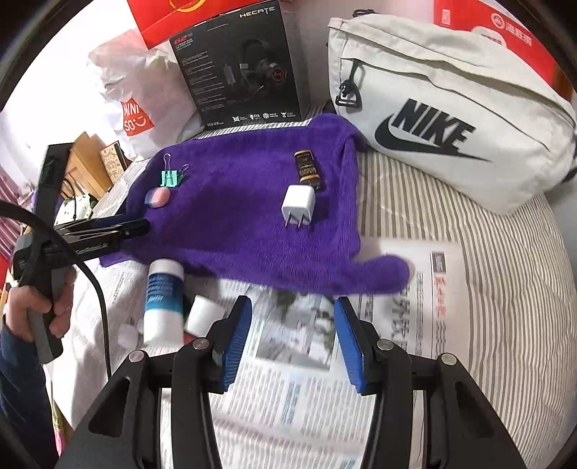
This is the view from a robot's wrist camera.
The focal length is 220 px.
[request] If a line-scan sensor read this frame column by column starting from the left edge, which would it capture first, the white charger plug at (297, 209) or the bottle at (163, 308)?
[reply] The bottle.
[request] If I drag the bottle at (163, 308) straight toward the white charger plug, which way does it move in the image, left or right?
[reply] Right.
